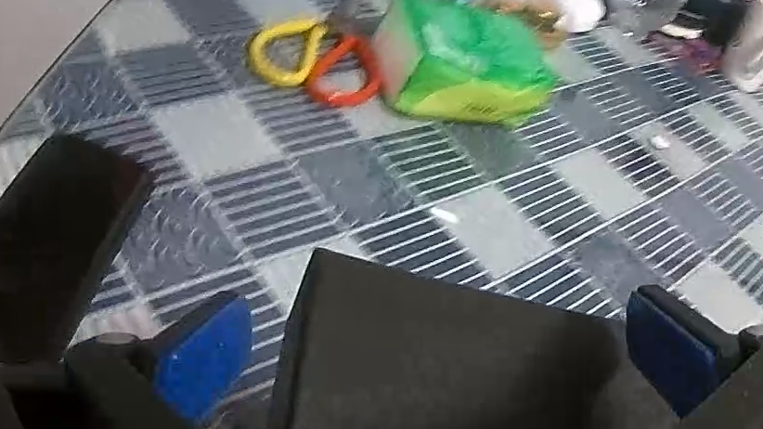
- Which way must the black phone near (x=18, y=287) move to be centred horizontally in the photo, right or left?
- Right
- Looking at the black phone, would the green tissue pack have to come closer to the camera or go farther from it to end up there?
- Closer
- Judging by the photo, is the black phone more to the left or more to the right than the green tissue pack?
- Left
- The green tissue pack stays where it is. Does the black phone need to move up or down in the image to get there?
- Up
